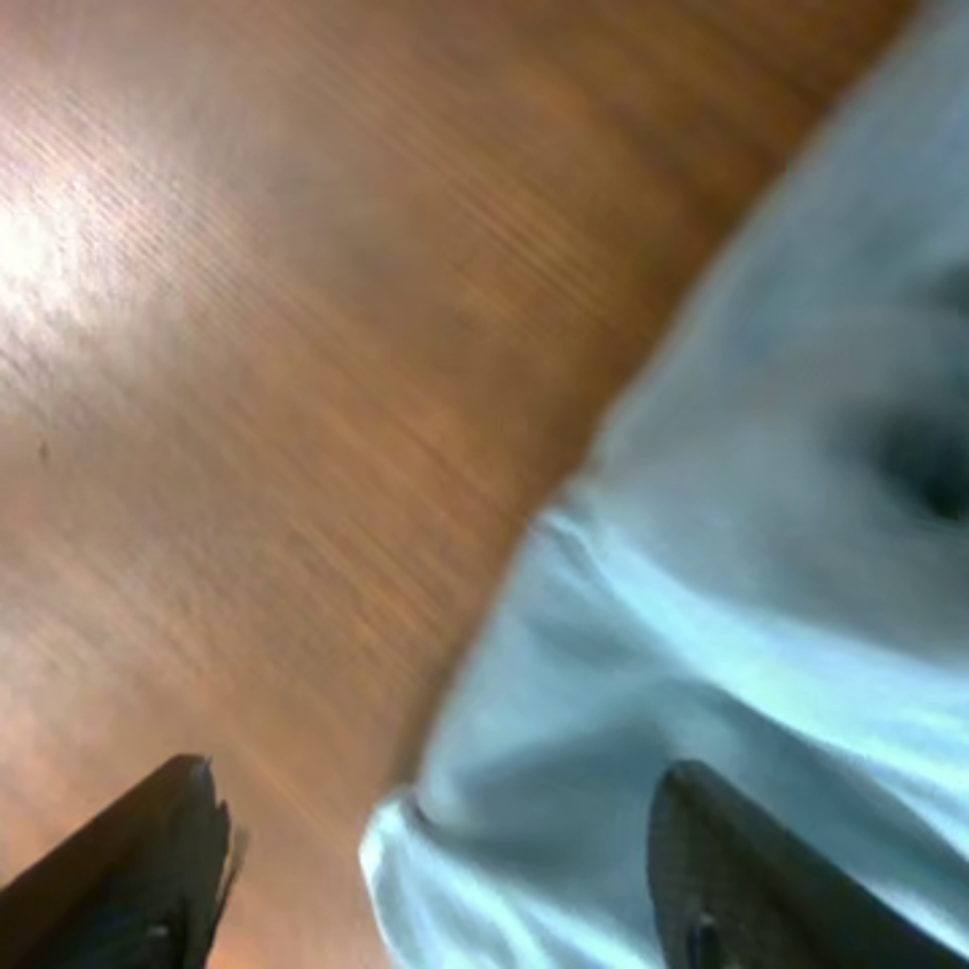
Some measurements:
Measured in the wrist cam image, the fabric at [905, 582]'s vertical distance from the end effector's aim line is 11 millimeters up.
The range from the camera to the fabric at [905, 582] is 115 millimeters.
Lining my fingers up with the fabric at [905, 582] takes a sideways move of 63 millimeters to the right.
